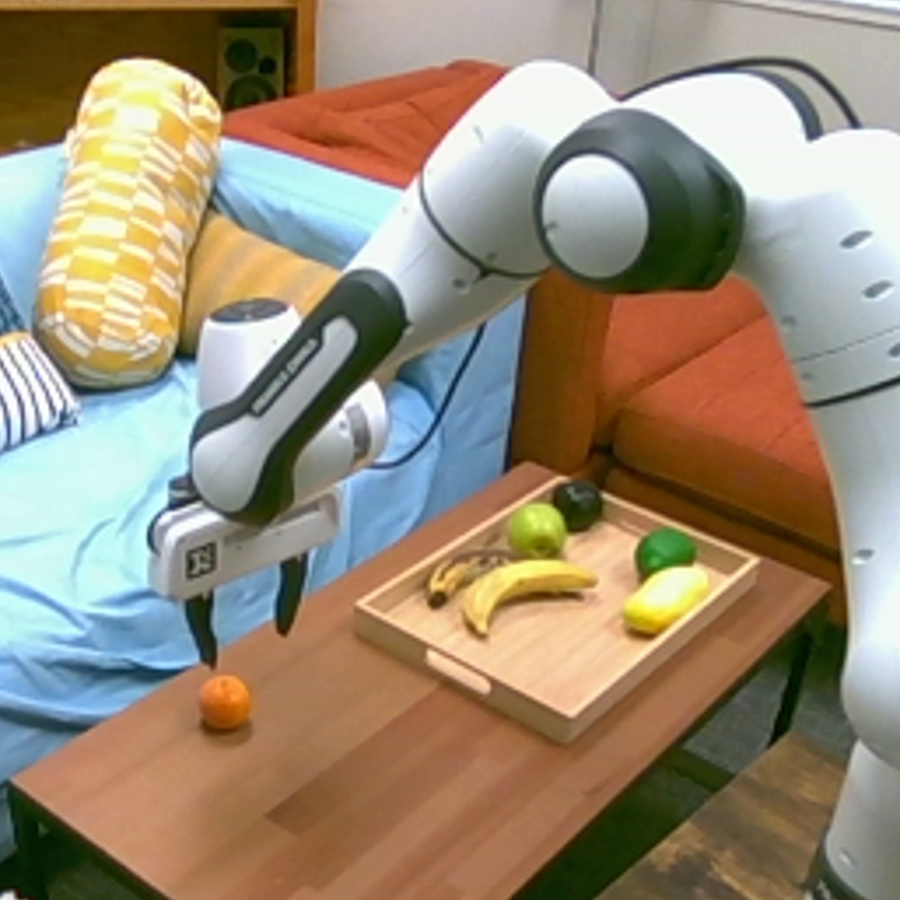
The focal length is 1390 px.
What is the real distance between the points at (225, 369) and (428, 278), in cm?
25.7
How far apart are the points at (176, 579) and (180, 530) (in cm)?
4.8
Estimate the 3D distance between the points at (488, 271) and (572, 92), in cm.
12.2
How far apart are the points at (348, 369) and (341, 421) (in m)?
0.133
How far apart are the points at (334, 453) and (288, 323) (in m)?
0.125
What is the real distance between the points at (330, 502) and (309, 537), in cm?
3.9
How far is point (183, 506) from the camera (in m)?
1.216
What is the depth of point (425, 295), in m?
0.945
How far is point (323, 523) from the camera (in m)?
1.316
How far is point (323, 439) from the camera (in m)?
1.093
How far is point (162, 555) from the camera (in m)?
1.222
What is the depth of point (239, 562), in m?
1.272
